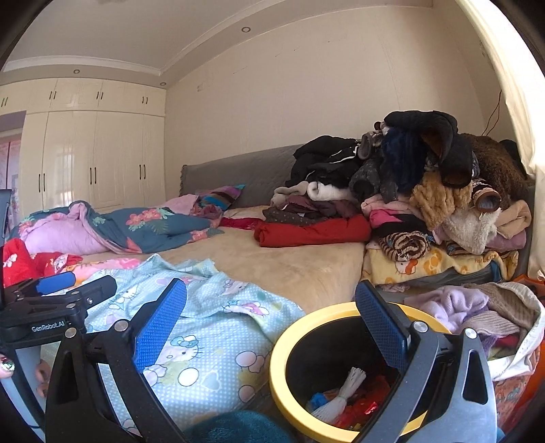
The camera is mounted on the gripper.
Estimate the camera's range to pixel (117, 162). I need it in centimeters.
Approximately 226.6 cm.

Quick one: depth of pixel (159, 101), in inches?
Approximately 104.6 in.

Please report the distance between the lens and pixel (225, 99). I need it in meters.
Approximately 2.126 m.

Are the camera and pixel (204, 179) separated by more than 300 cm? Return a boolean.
False

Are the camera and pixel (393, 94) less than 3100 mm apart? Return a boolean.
True

